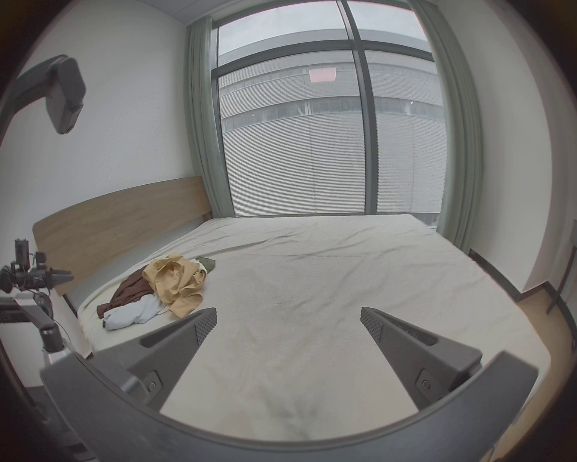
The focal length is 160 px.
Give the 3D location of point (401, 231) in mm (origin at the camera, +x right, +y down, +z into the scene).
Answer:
(724, -1, 863)

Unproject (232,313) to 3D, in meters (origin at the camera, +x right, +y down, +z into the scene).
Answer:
(-0.180, 0.262, 0.449)

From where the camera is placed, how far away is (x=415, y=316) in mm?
331

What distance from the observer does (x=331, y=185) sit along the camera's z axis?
136.3 centimetres

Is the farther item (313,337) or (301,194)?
(301,194)

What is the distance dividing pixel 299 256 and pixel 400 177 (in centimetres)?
113.9

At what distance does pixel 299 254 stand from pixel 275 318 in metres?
0.373

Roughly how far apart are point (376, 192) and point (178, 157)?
1.841 metres

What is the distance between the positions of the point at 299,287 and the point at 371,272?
0.946ft

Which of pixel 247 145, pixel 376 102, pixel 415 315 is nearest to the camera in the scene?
pixel 415 315

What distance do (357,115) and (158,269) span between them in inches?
68.37

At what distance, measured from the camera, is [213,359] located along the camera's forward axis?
0.981ft

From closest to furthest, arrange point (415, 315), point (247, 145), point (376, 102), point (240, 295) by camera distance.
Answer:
point (415, 315)
point (240, 295)
point (376, 102)
point (247, 145)

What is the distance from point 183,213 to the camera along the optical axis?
1217 millimetres

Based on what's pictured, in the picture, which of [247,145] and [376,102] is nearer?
[376,102]

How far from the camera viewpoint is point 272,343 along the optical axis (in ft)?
1.131

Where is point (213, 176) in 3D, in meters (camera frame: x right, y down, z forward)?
(-0.727, -0.537, 1.381)

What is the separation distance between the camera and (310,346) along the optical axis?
1.065ft

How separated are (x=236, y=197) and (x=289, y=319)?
55.94 inches

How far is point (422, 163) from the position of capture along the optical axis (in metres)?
1.009

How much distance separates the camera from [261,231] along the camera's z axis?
108.7 cm

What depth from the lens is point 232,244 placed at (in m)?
0.925
